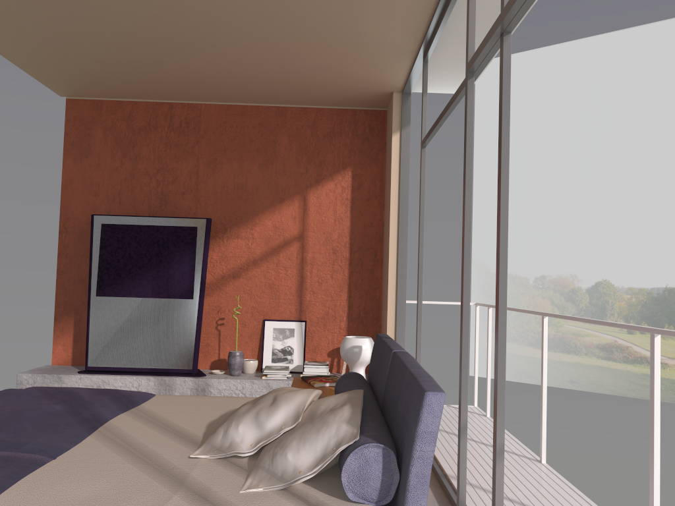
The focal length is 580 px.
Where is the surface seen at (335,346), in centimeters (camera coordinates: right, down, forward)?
(-2, 100, 627)

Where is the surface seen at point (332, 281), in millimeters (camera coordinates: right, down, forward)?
(-53, 302, 6302)

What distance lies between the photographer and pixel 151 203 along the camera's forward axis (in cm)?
630

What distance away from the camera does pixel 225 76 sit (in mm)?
5527

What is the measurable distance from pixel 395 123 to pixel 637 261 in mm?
16963

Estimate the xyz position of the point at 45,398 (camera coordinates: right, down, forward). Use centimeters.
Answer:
(-151, 76, 303)

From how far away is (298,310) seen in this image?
6275mm

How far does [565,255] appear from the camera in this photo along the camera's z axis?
21.2 m

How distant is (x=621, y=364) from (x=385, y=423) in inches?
798

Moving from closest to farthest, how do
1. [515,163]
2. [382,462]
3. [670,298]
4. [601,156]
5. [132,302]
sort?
[382,462]
[132,302]
[670,298]
[601,156]
[515,163]

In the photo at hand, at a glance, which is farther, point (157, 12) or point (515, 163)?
point (515, 163)

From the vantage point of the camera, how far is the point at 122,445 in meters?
2.34

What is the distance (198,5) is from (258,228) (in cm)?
266

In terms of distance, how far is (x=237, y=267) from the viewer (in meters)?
6.29

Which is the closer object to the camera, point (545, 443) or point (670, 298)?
point (545, 443)

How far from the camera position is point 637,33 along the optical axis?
2015cm

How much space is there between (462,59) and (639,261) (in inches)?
687

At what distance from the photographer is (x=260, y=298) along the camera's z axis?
20.6ft

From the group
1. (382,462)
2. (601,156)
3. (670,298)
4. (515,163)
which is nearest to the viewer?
(382,462)

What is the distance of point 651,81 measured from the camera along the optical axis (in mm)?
19788

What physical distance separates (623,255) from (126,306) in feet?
60.8

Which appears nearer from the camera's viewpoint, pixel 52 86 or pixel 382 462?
pixel 382 462

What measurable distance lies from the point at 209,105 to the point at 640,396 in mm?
18539
